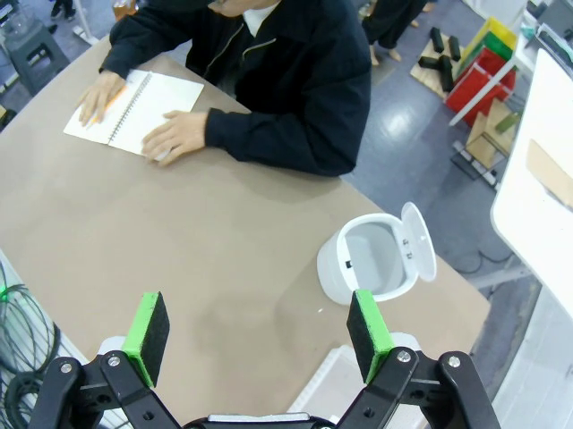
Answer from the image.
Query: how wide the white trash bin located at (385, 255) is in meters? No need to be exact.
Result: approx. 0.13 m
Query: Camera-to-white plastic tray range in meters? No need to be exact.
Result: approx. 0.54 m
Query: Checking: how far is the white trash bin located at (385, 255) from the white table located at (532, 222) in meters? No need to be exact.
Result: approx. 0.52 m
